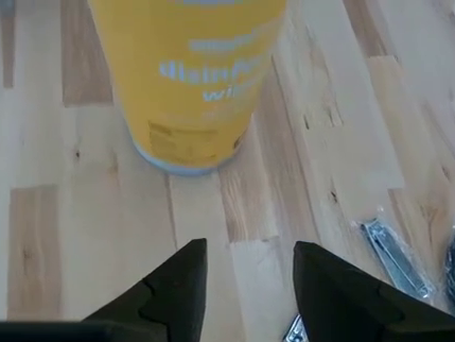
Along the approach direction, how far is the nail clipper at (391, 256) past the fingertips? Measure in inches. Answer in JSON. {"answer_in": 6.4}
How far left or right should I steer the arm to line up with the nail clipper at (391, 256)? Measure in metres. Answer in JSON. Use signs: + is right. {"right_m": 0.139}
